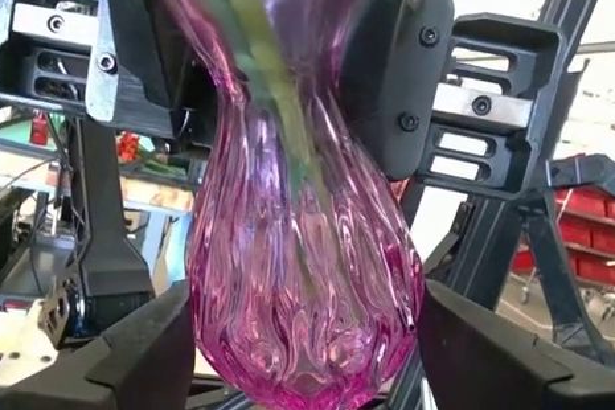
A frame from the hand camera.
* **the purple-pink vase at (306, 266) up/down from approach axis (gripper frame):** up: 1.6 centimetres
* **end effector lateral offset to the purple-pink vase at (306, 266):** left: 0.2 centimetres
* **the purple-pink vase at (306, 266) distance from lens:** 9.4 centimetres
